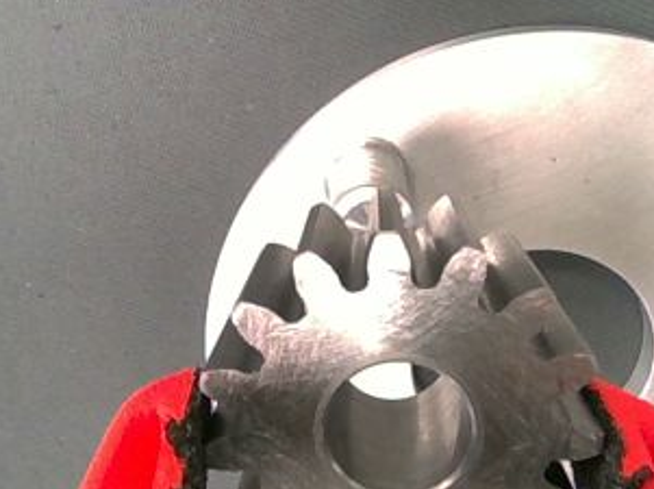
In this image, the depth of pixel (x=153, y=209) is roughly 6.7in.
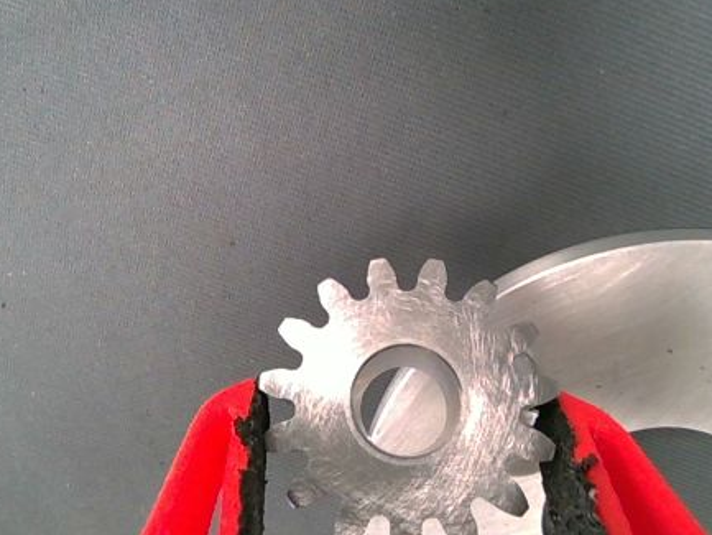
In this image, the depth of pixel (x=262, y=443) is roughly 3.3in.
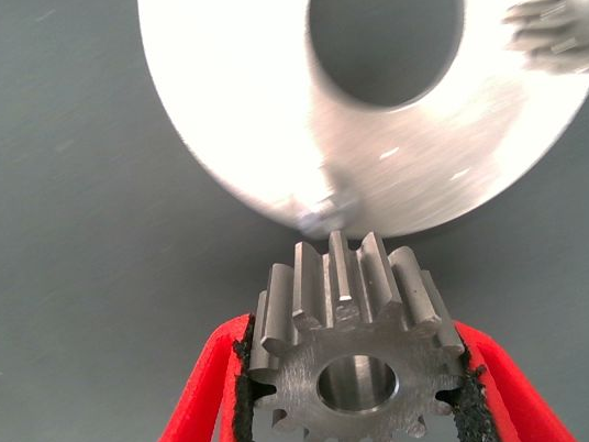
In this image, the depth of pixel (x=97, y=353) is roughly 6.5in.
